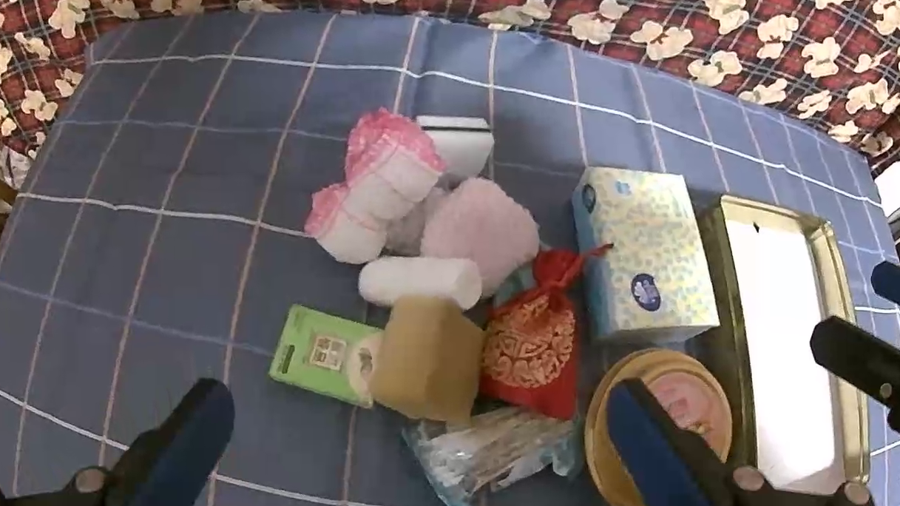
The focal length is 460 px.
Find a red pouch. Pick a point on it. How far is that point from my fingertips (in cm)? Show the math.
Where the fingertips would meet: pixel (419, 371), depth ~ 13.1 cm
Red pouch: pixel (531, 352), depth ~ 26.5 cm
Forward = object depth - fingertip depth = 26.5 - 13.1 = 13.4 cm
Right of the fingertips ~ 6.8 cm
Down from the fingertips ~ 2.5 cm
Total distance = sqrt(forward**2 + right**2 + down**2) = sqrt(13.4**2 + 6.8**2 + 2.5**2) = 15.2 cm
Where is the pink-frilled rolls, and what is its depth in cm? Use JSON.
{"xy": [376, 193], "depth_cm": 28.2}
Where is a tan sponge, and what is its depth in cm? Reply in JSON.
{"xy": [427, 359], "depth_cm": 24.8}
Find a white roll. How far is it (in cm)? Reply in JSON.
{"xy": [420, 283], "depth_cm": 28.4}
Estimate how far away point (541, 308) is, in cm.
28.8
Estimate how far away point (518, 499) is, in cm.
26.8
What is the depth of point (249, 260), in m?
0.319
